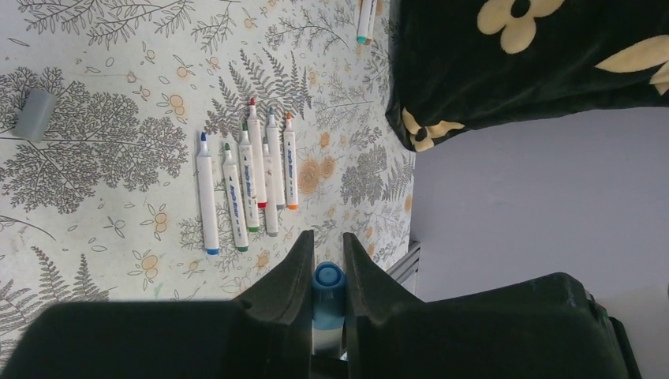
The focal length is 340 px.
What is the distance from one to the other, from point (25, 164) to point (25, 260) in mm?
59

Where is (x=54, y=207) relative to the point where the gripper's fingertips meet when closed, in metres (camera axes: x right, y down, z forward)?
(-0.179, -0.010, 0.066)

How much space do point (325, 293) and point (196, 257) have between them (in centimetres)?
23.6

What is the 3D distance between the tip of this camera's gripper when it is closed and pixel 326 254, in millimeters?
354

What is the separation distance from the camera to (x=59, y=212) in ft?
0.71

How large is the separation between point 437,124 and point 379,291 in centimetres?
57.6

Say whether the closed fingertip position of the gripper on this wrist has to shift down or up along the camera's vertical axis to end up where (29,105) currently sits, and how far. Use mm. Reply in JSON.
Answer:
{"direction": "up", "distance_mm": 69}

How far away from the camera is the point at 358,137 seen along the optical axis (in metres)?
0.52

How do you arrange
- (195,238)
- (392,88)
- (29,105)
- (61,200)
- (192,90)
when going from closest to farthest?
(29,105), (61,200), (192,90), (195,238), (392,88)

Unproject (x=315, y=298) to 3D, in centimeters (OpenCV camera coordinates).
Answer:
(-0.7, 3.5, 11.3)

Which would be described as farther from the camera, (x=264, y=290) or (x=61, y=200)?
(x=61, y=200)

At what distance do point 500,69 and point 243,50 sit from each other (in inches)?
14.51

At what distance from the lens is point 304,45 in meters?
0.39

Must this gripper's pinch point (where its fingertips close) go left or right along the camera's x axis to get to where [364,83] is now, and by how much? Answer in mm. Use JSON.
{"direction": "right", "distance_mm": 45}

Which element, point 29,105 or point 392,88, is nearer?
point 29,105

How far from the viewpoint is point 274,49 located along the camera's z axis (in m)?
0.35

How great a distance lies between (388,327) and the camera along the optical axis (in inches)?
1.69

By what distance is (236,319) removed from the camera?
0.04 metres

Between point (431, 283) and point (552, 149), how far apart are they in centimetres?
41.7

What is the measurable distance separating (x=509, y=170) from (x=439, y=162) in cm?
14.3

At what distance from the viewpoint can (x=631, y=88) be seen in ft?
1.54

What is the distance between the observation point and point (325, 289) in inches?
4.36

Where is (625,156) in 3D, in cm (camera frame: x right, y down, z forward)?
(50.8, -6.4, 59.0)

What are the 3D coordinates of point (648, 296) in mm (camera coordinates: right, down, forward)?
(583, 192, 626)

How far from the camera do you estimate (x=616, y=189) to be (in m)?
0.61

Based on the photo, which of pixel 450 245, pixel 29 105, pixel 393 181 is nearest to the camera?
pixel 29 105

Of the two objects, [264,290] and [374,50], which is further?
[374,50]
